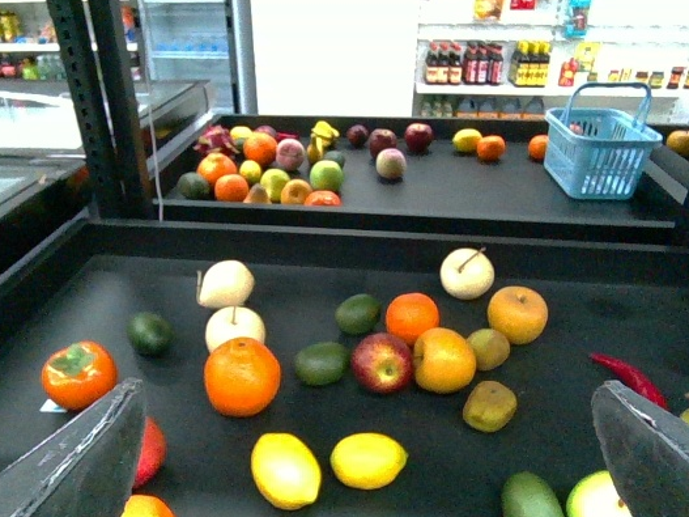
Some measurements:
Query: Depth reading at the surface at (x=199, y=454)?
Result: roughly 23.5 inches
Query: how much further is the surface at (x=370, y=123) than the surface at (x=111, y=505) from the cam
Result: roughly 75.6 inches
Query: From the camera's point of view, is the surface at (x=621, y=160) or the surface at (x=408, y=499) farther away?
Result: the surface at (x=621, y=160)
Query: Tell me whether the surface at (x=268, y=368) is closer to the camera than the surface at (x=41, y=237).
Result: yes
